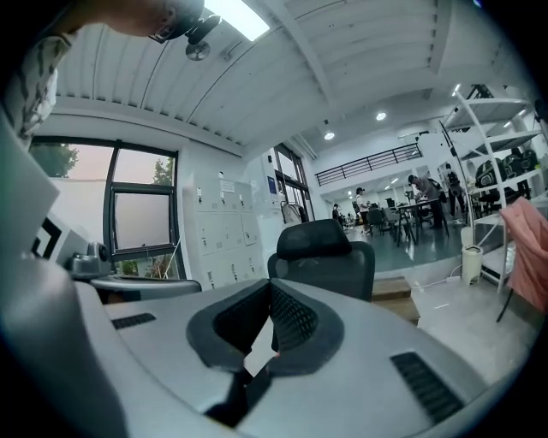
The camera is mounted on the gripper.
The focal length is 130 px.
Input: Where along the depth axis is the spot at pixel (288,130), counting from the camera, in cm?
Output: 195.4 centimeters.
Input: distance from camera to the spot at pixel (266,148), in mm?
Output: 2350 millimeters.
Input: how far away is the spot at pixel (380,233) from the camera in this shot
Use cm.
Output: 349.5 centimeters.
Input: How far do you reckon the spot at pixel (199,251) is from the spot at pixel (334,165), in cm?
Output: 549.4 centimeters.
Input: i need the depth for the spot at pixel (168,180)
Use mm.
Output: 1662 millimeters.
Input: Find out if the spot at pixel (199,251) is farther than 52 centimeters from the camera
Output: Yes.
